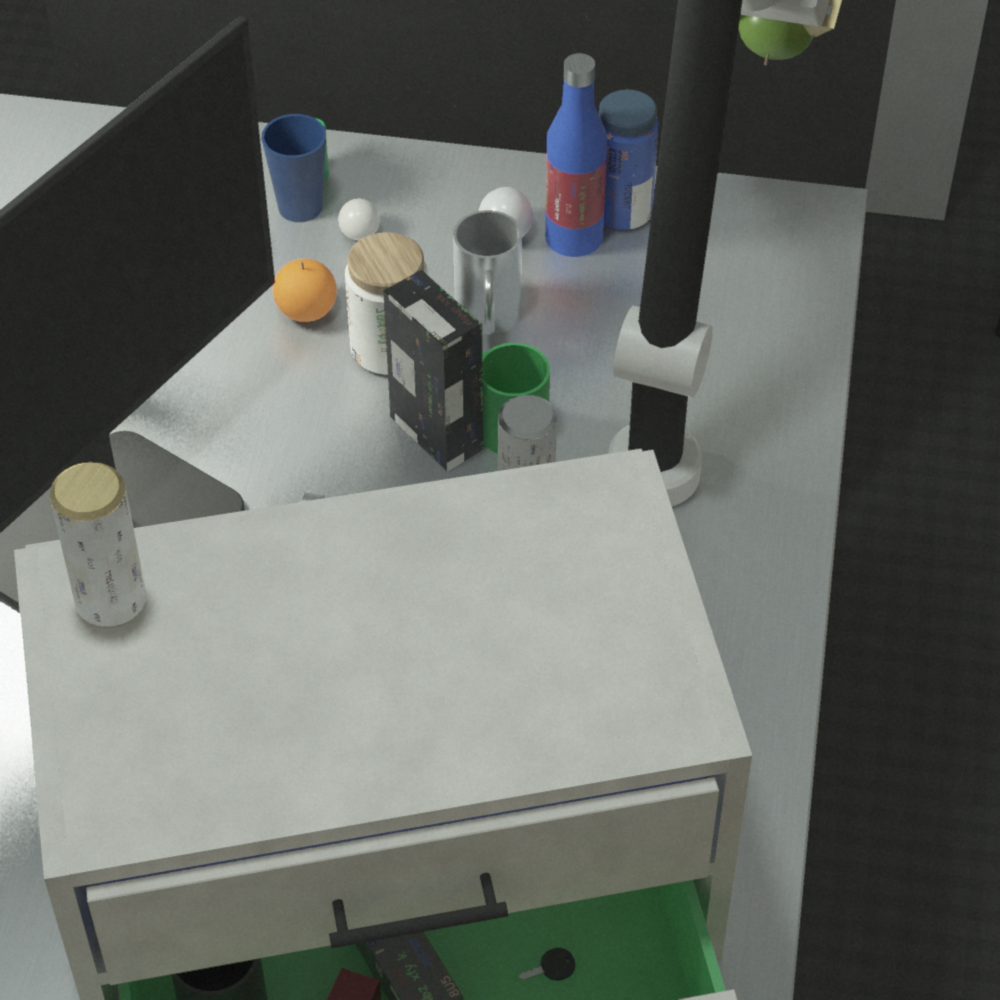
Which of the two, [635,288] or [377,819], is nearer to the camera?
[377,819]

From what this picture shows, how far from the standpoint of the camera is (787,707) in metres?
2.047

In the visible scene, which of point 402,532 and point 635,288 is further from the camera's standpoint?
point 635,288

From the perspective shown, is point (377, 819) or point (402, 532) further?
point (402, 532)

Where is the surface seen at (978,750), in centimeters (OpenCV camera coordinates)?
(64.0, 33.5, 311.4)

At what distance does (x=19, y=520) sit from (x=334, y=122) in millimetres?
897

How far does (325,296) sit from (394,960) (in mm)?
751

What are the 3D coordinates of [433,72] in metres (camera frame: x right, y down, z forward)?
(-0.080, -0.514, 2.795)

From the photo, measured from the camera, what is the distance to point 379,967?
1823 mm

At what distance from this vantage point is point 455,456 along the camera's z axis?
2212 mm

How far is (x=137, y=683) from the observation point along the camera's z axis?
1.696 metres

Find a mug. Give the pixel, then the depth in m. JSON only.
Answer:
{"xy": [489, 269], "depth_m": 2.263}

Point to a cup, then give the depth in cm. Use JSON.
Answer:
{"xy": [296, 164], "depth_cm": 236.4}

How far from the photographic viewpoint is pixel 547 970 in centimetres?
185.7

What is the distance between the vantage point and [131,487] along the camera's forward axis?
2.195 metres

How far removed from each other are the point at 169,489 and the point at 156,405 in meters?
0.118

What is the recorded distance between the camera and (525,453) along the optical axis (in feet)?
6.855

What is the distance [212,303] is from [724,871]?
2.356ft

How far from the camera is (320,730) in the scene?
1.670 metres
